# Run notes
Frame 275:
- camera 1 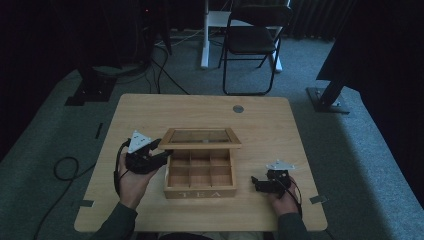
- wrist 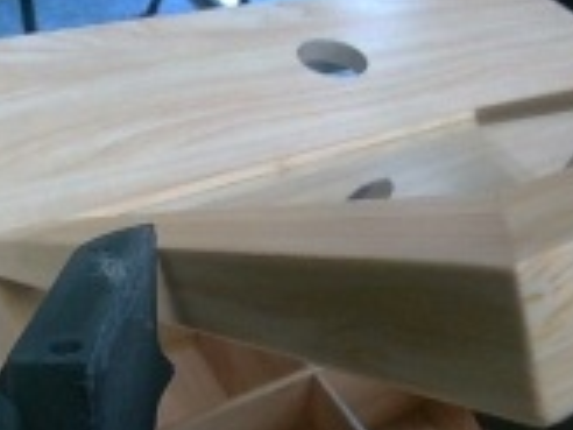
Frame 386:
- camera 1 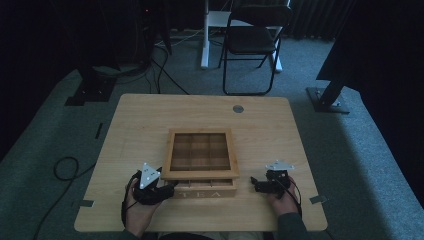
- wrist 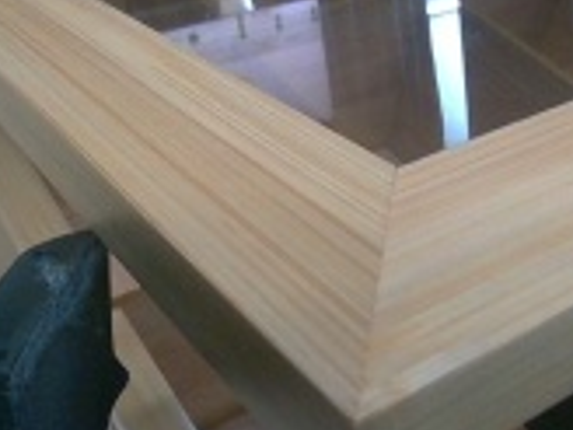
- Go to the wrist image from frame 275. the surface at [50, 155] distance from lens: 40.7 centimeters
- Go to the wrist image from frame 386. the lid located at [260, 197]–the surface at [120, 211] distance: 1.8 centimeters
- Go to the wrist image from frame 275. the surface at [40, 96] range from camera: 44.6 centimeters
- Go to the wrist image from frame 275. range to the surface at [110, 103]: 45.1 centimeters
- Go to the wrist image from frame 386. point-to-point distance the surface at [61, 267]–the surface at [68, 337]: 1.0 centimeters
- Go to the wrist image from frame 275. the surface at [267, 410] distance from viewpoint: 23.7 centimeters
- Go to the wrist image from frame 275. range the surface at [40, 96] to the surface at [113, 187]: 9.3 centimeters
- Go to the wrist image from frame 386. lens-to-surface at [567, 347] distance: 6.9 centimeters
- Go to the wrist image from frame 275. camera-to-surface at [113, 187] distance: 39.6 centimeters
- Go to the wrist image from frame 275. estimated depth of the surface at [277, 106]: 47.7 centimeters
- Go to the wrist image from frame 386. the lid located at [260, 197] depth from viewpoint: 8.3 centimeters
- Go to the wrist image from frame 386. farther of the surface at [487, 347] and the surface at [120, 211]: the surface at [120, 211]
